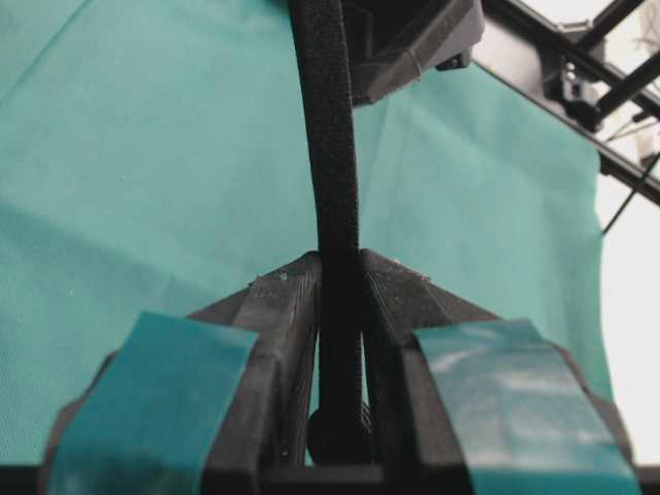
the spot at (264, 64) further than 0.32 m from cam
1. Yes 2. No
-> 1
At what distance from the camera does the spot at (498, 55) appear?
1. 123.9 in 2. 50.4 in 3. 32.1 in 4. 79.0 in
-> 3
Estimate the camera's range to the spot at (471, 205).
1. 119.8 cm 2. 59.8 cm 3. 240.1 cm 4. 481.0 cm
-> 2
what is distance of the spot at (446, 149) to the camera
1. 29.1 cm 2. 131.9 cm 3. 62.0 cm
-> 3
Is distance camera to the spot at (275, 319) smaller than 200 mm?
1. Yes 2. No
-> 1
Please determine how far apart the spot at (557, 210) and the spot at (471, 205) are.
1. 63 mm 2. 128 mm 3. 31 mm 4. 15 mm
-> 2
